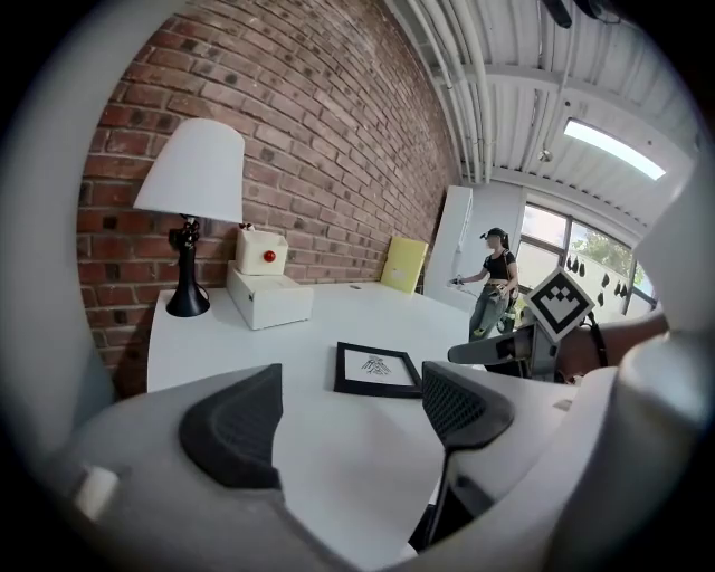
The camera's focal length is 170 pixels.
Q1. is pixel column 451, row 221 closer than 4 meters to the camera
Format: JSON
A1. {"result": true}

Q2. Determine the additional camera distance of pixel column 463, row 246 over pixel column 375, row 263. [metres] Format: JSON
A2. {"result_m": 1.11}

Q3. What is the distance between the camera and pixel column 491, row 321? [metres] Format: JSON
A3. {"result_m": 1.52}

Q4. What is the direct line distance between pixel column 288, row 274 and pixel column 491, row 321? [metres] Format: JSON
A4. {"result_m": 1.98}

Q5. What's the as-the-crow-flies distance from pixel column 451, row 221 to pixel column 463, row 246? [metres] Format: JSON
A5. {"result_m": 0.72}

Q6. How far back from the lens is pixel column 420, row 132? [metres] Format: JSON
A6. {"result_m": 0.93}

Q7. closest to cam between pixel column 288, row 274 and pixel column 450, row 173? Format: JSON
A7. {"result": "pixel column 288, row 274"}

